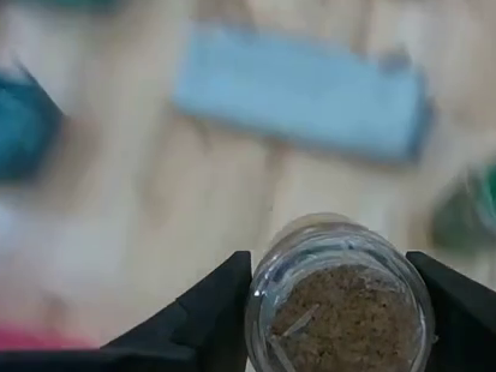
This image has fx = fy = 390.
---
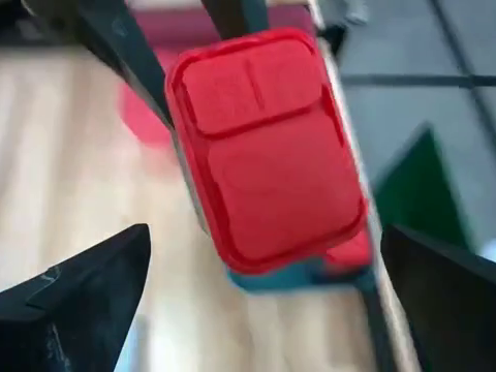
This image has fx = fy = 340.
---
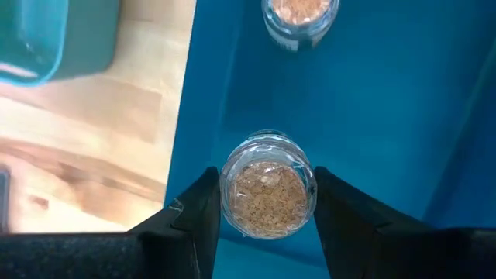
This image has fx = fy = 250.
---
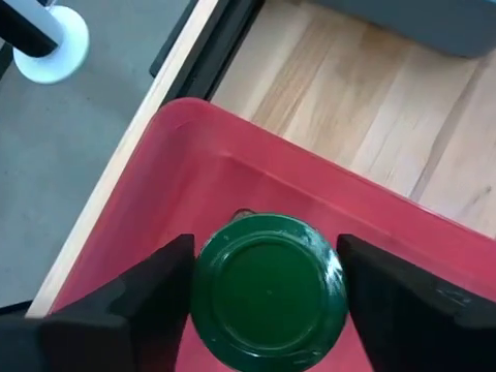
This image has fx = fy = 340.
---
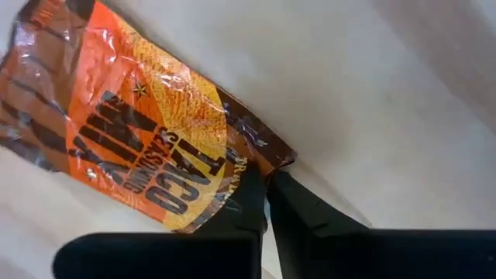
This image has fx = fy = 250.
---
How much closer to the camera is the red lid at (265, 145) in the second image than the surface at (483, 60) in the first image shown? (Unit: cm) 26.0 centimetres
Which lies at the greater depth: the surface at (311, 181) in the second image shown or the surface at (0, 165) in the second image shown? the surface at (0, 165) in the second image shown
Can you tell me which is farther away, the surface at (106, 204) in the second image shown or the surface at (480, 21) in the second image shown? the surface at (480, 21) in the second image shown
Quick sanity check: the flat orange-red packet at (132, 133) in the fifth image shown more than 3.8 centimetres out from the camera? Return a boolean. true
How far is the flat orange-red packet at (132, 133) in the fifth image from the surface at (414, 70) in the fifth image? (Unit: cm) 9.5 centimetres
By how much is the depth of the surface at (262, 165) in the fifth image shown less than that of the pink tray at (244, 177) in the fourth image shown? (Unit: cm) 11.7 centimetres
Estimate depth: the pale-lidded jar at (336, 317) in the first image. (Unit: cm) 7.9 centimetres
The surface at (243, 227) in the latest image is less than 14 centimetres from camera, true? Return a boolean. true
